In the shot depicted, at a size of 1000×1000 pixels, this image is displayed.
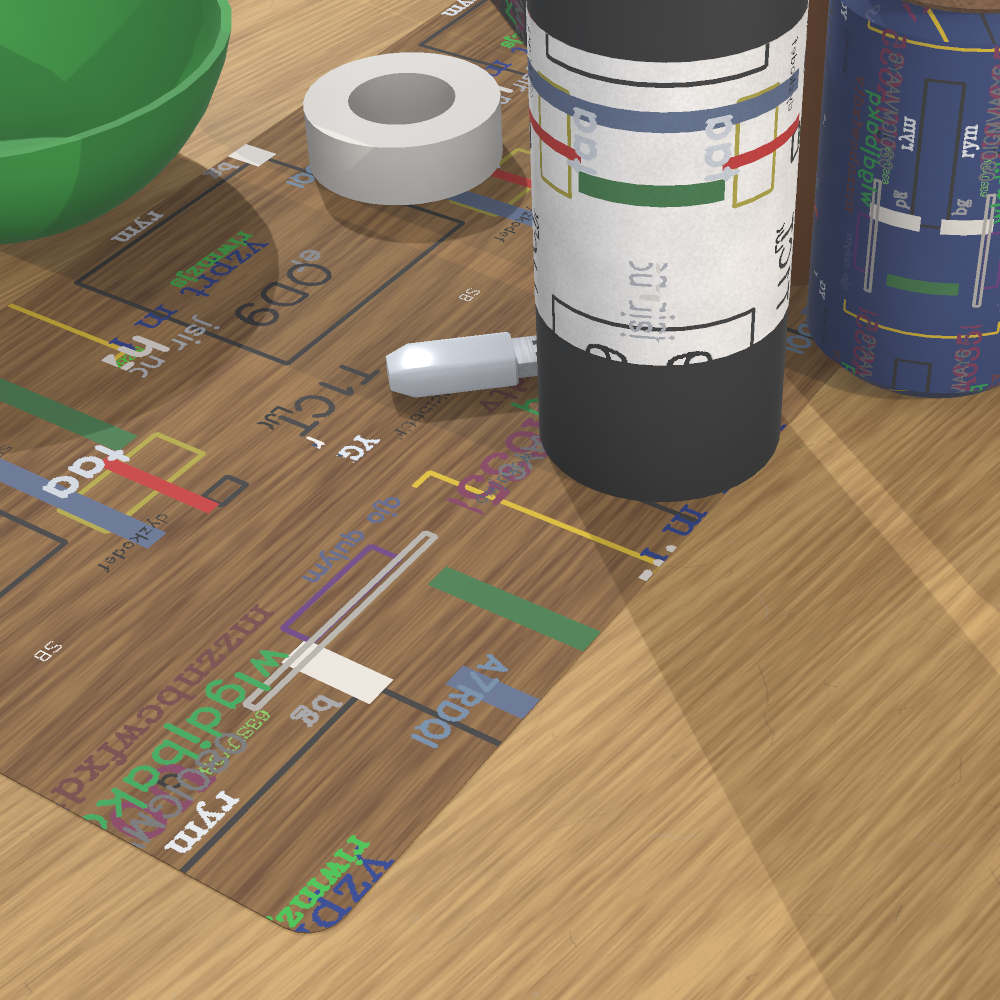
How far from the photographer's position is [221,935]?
1.266 feet

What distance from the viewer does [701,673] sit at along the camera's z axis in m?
0.436

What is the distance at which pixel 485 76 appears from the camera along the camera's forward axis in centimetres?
60.9

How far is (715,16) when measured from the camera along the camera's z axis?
40.2 centimetres

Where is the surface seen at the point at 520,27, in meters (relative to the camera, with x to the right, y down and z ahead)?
(0.007, -0.155, 0.664)

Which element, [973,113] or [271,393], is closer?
[973,113]

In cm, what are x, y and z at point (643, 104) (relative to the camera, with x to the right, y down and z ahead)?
(2.9, -8.1, 41.4)

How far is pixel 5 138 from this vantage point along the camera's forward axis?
621mm

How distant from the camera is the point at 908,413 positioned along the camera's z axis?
504mm

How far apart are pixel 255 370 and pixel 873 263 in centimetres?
16.1

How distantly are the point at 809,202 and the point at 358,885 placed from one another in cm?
23.4

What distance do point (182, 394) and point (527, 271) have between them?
0.104 metres

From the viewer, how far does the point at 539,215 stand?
45.4cm

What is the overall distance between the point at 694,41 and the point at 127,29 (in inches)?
10.83

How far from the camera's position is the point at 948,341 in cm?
49.0

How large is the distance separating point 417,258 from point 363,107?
7.1 cm

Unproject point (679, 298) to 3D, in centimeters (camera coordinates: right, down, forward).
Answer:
(3.9, -4.4, 44.4)

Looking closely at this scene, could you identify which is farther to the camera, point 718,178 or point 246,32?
point 246,32

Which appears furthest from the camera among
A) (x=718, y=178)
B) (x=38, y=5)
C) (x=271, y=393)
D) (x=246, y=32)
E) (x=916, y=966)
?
(x=246, y=32)

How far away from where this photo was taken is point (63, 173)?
53.4cm

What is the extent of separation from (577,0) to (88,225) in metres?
0.227

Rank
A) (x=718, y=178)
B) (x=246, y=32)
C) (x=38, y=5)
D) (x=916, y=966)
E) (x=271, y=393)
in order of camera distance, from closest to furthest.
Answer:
(x=916, y=966)
(x=718, y=178)
(x=271, y=393)
(x=38, y=5)
(x=246, y=32)
